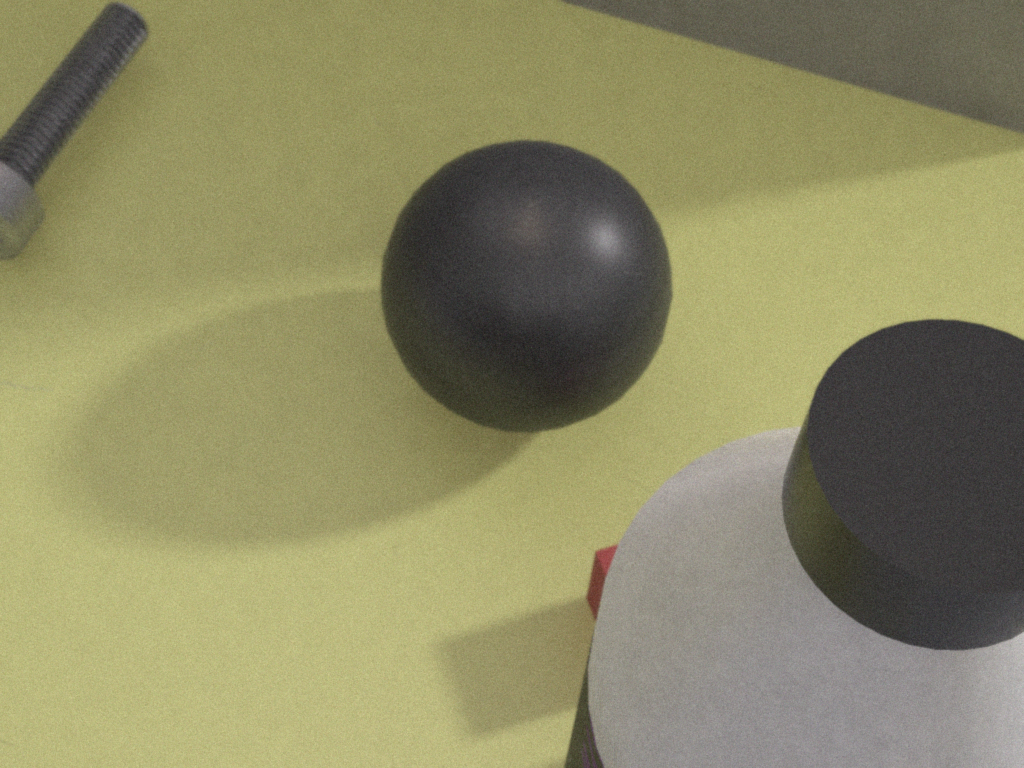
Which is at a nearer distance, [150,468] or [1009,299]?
[150,468]

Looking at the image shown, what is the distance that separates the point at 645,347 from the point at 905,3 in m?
0.117

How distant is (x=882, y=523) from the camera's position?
148 millimetres

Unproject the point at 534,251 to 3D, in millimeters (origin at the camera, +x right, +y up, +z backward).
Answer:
(4, 24, -287)

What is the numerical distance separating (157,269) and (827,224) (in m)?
0.148

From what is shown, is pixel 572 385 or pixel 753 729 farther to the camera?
pixel 572 385

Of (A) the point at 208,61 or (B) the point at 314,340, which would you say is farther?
(A) the point at 208,61

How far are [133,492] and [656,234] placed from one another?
114mm

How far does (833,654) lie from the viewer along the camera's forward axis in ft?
0.536

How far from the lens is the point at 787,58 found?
1.268 ft

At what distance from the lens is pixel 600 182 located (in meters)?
0.297

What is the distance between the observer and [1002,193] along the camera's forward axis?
0.370 m

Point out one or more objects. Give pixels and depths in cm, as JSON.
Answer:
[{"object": "ball", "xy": [526, 286], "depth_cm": 28.6}]

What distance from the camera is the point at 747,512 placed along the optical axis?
0.574 feet

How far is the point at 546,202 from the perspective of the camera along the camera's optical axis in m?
0.290

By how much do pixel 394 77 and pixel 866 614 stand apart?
25.2 centimetres

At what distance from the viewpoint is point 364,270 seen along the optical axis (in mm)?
350

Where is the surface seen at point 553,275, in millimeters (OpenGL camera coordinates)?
(7, 19, -287)
